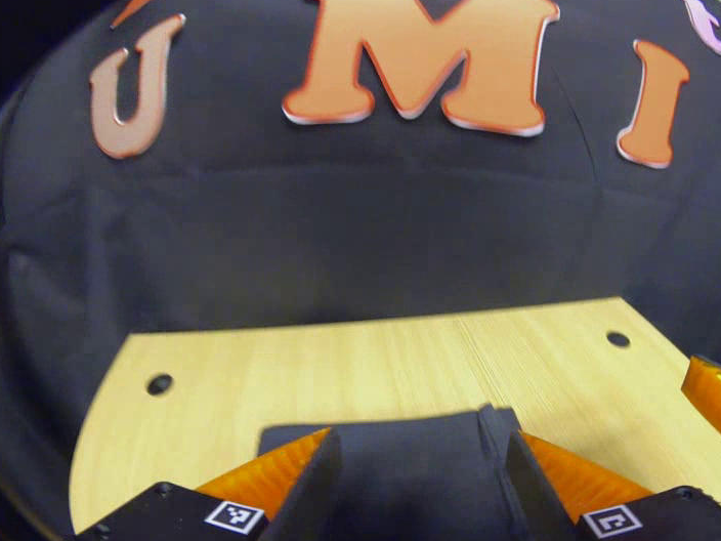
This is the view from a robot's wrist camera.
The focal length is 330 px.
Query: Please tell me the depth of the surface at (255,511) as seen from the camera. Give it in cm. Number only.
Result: 6.1
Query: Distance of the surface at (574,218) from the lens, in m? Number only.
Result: 0.431
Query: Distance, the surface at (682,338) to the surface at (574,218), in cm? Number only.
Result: 57.3
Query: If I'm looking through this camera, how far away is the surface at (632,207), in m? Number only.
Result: 0.384
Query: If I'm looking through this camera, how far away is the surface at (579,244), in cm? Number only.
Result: 45.3
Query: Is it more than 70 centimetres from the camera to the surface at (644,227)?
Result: no
